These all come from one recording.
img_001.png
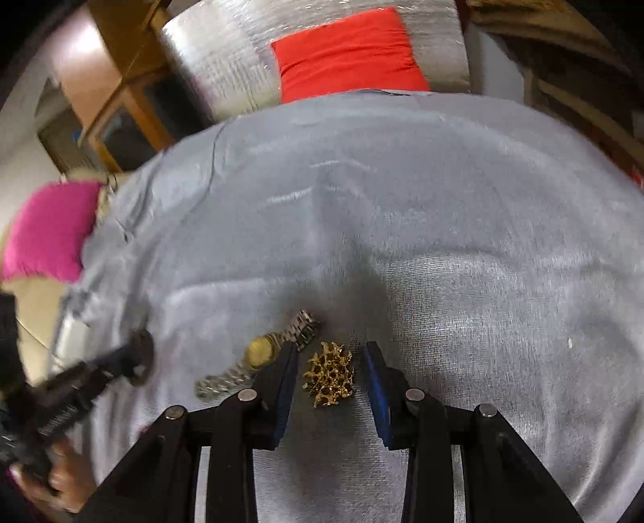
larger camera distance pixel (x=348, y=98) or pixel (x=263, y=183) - pixel (x=348, y=98)
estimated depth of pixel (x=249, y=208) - 289 mm
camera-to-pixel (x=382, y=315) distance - 147 mm
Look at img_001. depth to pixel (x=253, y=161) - 400 mm
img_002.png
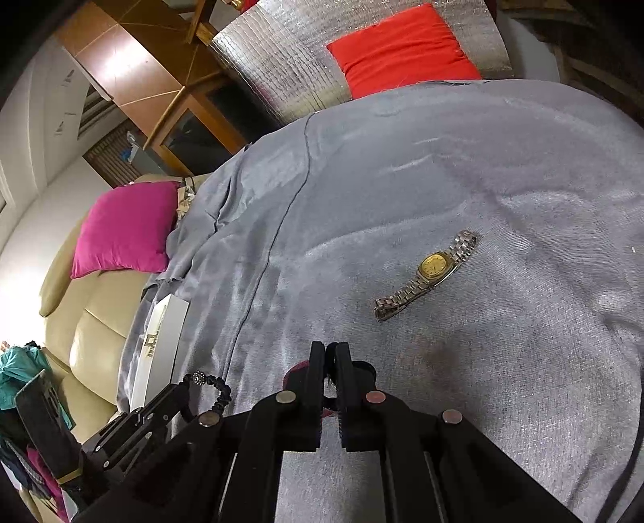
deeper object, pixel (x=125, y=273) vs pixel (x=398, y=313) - pixel (x=125, y=273)
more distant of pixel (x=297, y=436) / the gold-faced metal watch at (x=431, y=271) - the gold-faced metal watch at (x=431, y=271)
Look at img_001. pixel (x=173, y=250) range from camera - 312 mm
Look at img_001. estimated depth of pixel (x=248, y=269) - 219 mm
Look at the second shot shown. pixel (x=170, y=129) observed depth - 747 mm
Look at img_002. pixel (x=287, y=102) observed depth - 830 mm
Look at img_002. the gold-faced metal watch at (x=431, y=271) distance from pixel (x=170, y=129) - 1137 mm
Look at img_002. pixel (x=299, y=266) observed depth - 303 mm
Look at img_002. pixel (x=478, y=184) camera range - 204 mm
